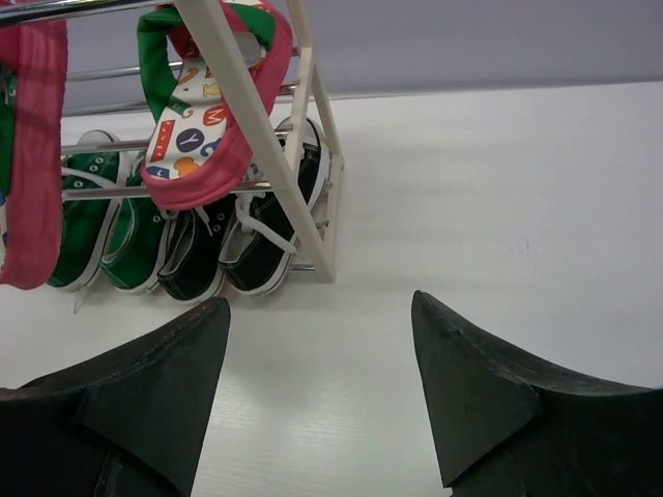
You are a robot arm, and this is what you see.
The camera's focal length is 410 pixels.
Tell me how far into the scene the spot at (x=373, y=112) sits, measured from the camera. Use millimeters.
613 mm
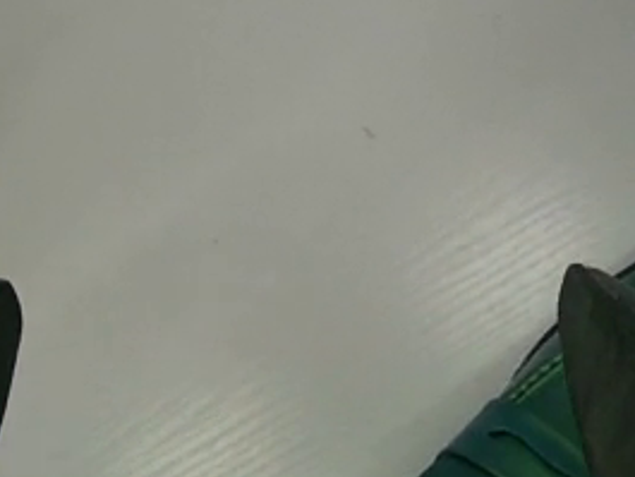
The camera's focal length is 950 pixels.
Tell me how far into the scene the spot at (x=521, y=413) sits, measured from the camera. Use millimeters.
359 mm
